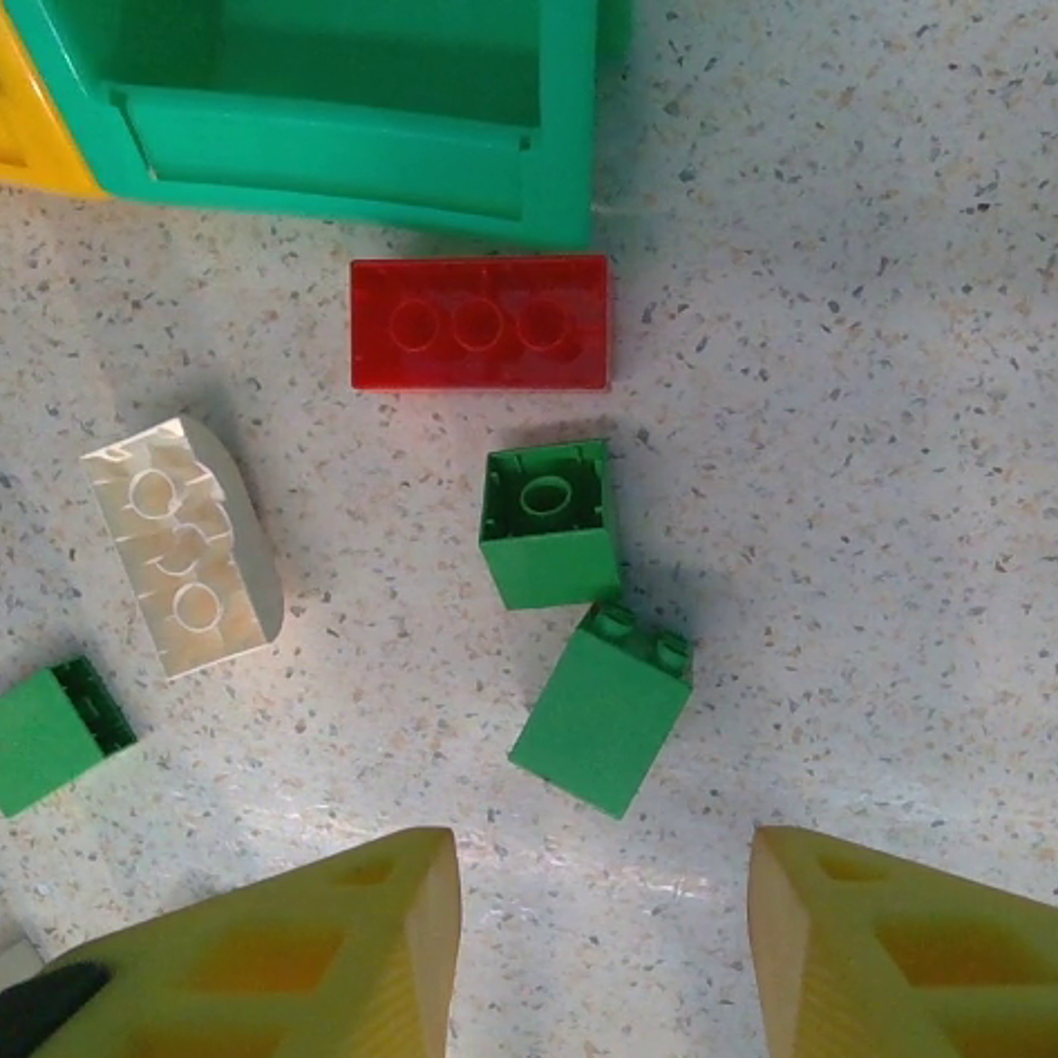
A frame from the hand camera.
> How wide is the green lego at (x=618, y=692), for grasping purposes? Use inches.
1.2 in
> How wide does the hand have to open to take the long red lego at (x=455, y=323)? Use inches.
1.2 in
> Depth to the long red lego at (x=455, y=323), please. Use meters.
0.215 m
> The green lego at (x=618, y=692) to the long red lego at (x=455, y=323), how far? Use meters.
0.098 m
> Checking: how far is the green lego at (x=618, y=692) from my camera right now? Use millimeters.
210 mm
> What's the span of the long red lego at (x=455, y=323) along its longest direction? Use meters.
0.064 m
